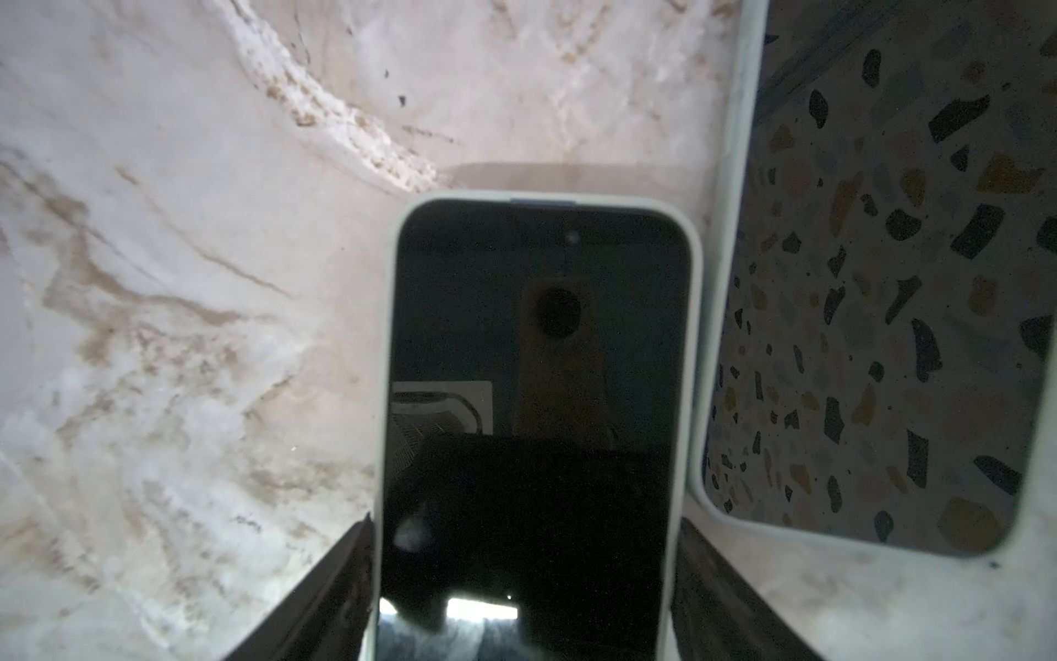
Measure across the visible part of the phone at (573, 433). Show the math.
Real size ≈ 7.2 cm
Edges: (385, 420), (687, 441)
Apparent size = √((687 - 385)² + (441 - 420)²) = 303 px
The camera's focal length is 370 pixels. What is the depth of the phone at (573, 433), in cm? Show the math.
Distance = focal length · real size / apparent size = 370 · 7.2 / 303 = 8.8 cm
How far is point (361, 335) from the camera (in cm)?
10.1
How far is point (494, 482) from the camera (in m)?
0.090
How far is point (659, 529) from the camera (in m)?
0.087
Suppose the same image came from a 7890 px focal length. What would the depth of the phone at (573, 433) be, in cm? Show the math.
Distance = focal length · real size / apparent size = 7890 · 7.2 / 303 = 187.5 cm
